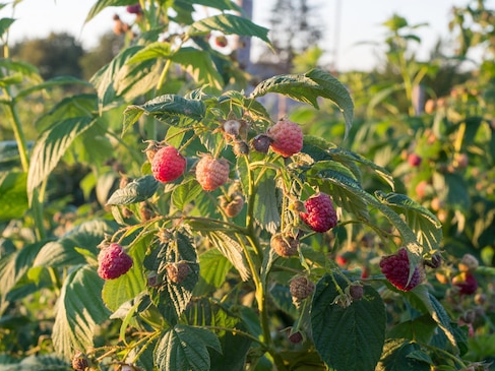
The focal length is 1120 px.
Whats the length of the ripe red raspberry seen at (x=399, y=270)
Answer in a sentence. The estimated length of the ripe red raspberry seen at (x=399, y=270) is 23 mm.
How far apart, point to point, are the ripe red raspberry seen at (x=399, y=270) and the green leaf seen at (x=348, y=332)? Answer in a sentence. The distance separating the ripe red raspberry seen at (x=399, y=270) and the green leaf seen at (x=348, y=332) is roughly 45 mm.
